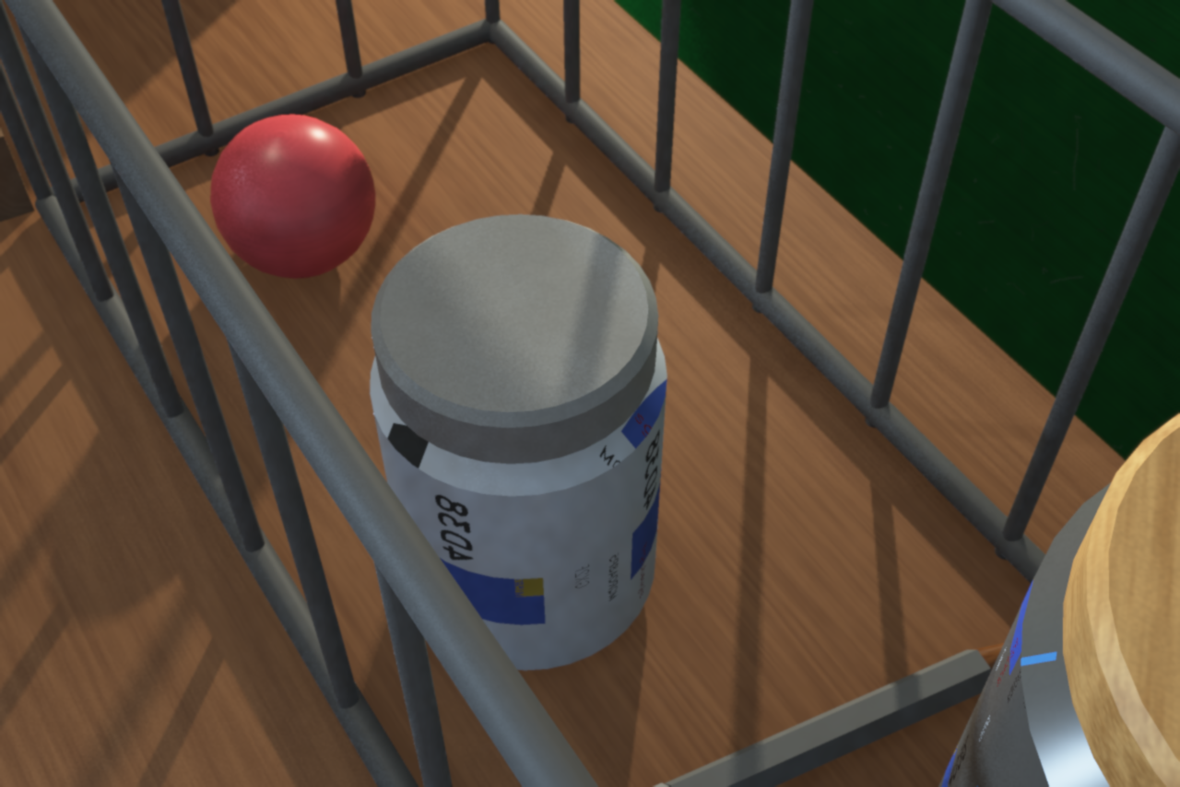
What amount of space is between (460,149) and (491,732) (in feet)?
0.98

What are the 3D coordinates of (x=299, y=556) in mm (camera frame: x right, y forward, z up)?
(-54, 263, -30)

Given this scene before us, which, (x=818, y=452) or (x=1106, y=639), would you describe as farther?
(x=818, y=452)

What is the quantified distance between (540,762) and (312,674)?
16.8 cm

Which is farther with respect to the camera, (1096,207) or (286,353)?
(1096,207)

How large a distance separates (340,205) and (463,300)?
0.394 ft

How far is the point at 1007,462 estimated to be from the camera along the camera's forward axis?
0.36 m

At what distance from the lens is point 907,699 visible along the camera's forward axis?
31.1 cm

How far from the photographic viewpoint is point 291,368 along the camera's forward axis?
200 millimetres

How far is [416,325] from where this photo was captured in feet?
0.88

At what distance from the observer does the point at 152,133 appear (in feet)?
1.46

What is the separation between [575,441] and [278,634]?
4.36 inches

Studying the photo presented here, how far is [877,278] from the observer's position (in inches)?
15.95

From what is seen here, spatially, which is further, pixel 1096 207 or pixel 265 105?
pixel 1096 207

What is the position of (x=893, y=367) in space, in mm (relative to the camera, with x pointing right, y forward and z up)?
(76, 352, 7)

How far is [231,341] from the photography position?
8.14 inches

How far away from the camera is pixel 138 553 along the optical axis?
0.35 meters

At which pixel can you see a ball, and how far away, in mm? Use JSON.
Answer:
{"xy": [292, 196], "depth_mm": 372}
